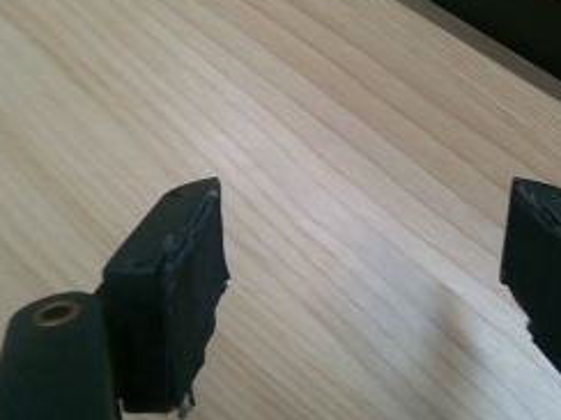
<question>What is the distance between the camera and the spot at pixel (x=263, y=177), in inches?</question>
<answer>6.1 inches</answer>
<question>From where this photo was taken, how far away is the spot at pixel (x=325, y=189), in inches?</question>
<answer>5.9 inches</answer>
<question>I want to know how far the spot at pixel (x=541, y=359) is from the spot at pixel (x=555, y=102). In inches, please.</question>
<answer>3.2 inches</answer>
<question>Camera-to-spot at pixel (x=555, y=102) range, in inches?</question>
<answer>6.0 inches</answer>
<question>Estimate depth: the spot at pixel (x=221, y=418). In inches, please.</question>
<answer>5.0 inches</answer>
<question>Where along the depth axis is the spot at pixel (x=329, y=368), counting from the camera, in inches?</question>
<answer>5.1 inches</answer>
